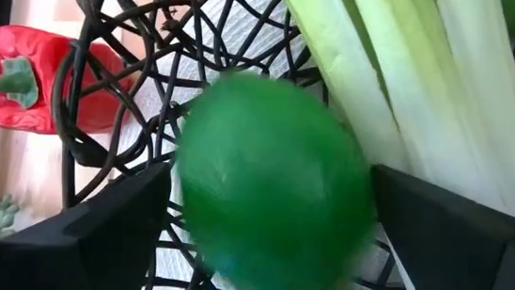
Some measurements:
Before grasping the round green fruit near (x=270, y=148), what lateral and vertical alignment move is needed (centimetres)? 0.3 to the left, then 1.8 up
